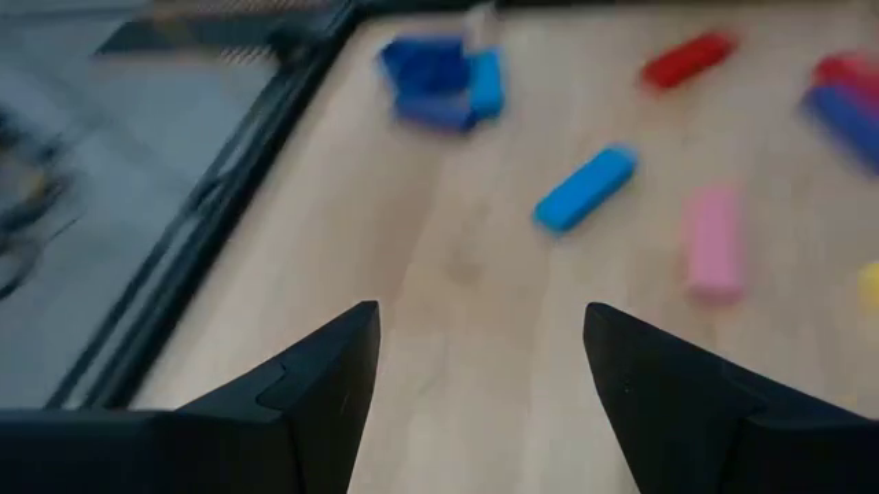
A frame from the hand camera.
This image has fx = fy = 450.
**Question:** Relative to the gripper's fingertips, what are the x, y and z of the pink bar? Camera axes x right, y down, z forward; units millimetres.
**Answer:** (154, -44, 160)

